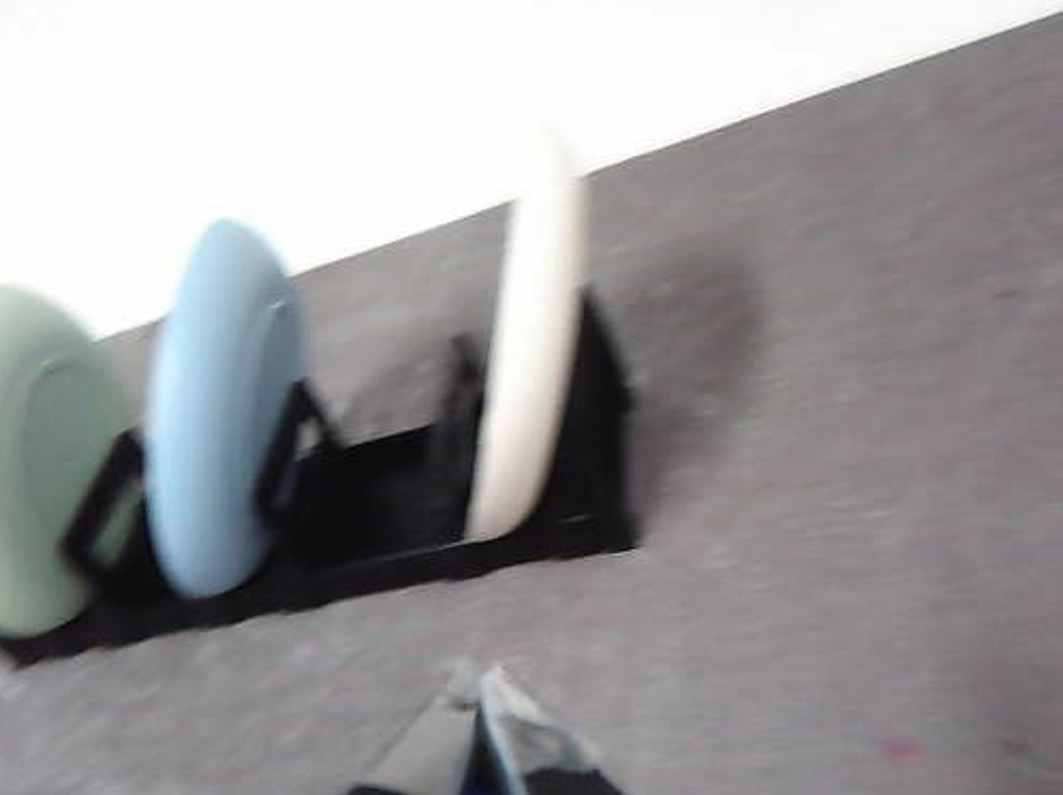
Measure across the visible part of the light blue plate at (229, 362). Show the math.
True size ≈ 17.7 cm
Edges: (182, 596), (256, 235)
Size in pixels = √((256 - 182)² + (596 - 235)²) = 369 px
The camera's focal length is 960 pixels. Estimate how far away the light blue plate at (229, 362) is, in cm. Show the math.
Distance from the camera = focal length · true size / size in pixels = 960 · 17.7 / 369 = 46.0 cm
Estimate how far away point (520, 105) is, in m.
0.716
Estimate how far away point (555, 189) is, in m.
0.356
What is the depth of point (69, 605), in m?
0.541
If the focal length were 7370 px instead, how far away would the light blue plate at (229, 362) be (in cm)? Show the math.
Distance from the camera = focal length · true size / size in pixels = 7370 · 17.7 / 369 = 353.5 cm
